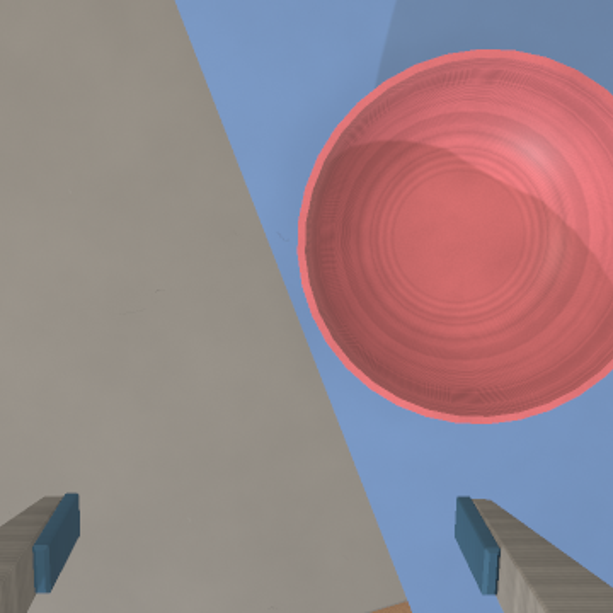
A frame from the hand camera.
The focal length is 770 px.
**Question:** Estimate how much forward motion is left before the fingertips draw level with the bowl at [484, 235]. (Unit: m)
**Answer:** Roughly 0.253 metres.

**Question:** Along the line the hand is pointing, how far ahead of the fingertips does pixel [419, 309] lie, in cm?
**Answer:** Roughly 25.1 centimetres.

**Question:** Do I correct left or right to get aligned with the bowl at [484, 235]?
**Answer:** Right.

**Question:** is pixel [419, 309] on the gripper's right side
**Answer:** Yes.

